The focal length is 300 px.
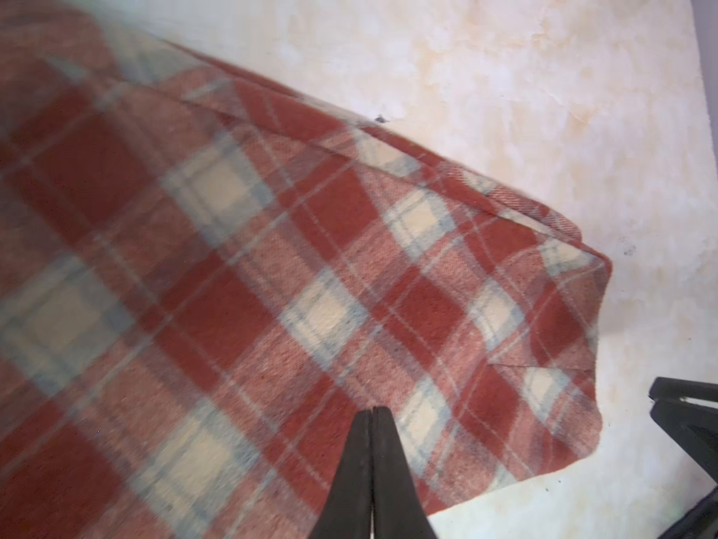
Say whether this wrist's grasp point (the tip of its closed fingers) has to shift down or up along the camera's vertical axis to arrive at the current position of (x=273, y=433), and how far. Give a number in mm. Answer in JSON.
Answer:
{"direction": "down", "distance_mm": 35}

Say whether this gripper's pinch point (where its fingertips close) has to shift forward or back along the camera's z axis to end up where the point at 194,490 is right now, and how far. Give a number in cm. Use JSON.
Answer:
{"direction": "forward", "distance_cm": 5.5}

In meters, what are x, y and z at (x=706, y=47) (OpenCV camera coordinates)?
(0.582, -0.347, 0.464)

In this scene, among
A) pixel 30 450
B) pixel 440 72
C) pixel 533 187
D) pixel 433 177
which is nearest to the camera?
pixel 30 450

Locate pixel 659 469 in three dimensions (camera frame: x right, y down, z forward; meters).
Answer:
(0.340, 0.210, 0.334)

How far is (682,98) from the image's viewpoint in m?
0.41

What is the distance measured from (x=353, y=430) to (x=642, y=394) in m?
0.41

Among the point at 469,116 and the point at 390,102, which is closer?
the point at 390,102

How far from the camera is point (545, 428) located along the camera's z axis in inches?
9.68

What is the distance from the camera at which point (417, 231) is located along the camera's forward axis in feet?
0.72

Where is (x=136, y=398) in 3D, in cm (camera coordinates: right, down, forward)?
(-10.9, 5.9, 15.3)

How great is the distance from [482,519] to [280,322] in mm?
223

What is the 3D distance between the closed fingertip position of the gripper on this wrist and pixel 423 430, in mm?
119

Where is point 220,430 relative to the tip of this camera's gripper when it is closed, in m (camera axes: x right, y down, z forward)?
(-0.074, 0.030, 0.065)

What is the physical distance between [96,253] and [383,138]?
0.18 meters

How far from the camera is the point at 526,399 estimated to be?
0.24 metres

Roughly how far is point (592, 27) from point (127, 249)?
503mm

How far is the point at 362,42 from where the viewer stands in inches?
8.78

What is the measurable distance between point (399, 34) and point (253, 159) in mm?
164

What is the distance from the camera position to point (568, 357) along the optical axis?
252 mm

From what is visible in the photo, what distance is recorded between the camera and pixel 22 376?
142mm

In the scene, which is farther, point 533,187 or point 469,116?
point 533,187

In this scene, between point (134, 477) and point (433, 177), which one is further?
point (433, 177)

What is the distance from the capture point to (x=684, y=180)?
15.48 inches

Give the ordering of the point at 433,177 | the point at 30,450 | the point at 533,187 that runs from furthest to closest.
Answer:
1. the point at 533,187
2. the point at 433,177
3. the point at 30,450

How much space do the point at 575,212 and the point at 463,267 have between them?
0.553 feet

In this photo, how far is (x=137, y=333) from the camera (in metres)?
0.16
